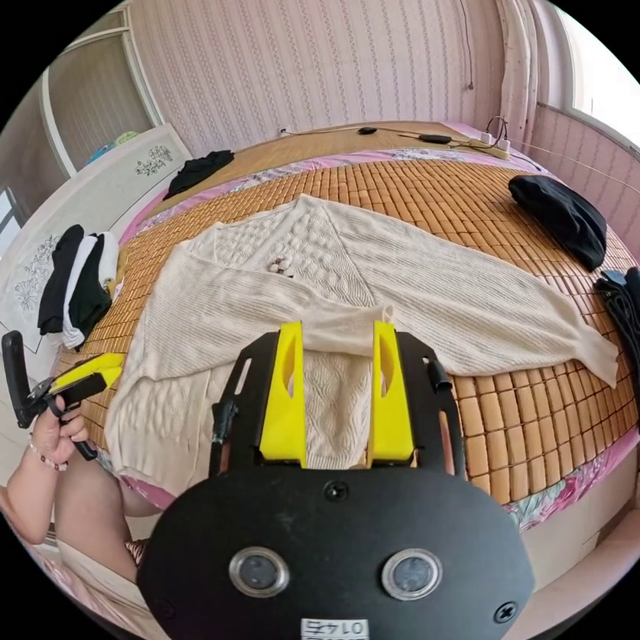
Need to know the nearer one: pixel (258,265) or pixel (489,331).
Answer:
Between pixel (258,265) and pixel (489,331), the lens is nearest to pixel (489,331).
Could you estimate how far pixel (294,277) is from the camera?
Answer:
The z-distance from the camera to pixel (294,277) is 386mm.
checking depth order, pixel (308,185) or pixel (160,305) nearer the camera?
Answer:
Out of pixel (308,185) and pixel (160,305), closest to the camera is pixel (160,305).
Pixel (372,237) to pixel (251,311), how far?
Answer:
Pixel (372,237) and pixel (251,311) sit about 271mm from each other.
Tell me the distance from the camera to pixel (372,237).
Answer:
As far as I can tell, pixel (372,237) is 404mm from the camera.
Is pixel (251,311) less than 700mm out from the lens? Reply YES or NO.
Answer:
YES.
